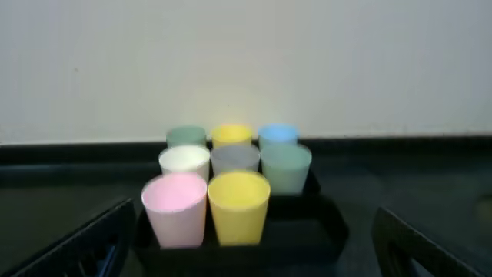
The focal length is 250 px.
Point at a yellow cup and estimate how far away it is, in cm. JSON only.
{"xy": [238, 188], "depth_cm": 34.4}
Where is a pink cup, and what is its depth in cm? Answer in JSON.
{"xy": [174, 191], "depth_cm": 34.2}
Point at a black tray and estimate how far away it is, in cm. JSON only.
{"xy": [306, 230], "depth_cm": 36.3}
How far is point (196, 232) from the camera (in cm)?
31.3
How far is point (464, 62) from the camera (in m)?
0.497
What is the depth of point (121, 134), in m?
0.544
